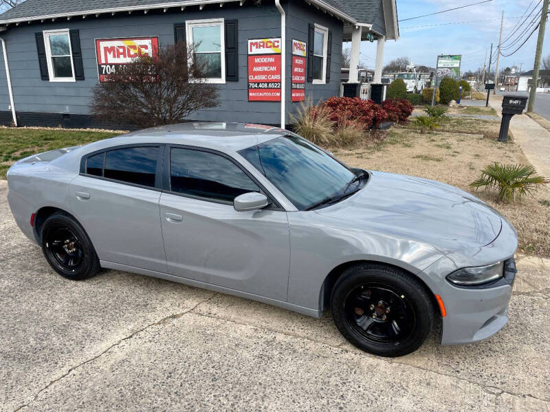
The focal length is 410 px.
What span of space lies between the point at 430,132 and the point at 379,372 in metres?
13.6

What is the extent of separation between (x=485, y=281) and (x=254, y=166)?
5.77ft

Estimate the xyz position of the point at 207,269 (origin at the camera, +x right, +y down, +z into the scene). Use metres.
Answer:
(-0.54, 0.50, 3.26)

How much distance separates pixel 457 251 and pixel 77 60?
13.7 m

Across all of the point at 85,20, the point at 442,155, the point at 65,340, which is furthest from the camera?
the point at 85,20

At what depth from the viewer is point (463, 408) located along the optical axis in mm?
2381

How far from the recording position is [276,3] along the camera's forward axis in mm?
9688

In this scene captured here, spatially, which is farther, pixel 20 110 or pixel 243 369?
pixel 20 110

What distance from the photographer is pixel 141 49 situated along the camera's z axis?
39.2ft

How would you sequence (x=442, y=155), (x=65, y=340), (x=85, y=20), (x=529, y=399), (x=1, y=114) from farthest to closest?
(x=1, y=114) > (x=85, y=20) > (x=442, y=155) > (x=65, y=340) > (x=529, y=399)

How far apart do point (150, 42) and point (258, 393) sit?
37.8 feet

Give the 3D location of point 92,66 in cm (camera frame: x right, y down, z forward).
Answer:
(-574, -438, 1296)

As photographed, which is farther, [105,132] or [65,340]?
[105,132]

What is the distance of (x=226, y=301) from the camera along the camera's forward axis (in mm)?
3590

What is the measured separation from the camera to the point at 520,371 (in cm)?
271

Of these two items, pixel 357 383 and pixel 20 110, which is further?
pixel 20 110

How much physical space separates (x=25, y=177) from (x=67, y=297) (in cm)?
128

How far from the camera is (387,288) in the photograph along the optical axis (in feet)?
8.73

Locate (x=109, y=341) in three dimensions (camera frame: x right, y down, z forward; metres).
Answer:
(-1.22, 1.00, 3.04)

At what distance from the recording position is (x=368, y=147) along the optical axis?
11.1m

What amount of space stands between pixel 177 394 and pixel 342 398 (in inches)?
39.5

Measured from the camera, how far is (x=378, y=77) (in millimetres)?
17312

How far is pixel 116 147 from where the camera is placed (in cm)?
369
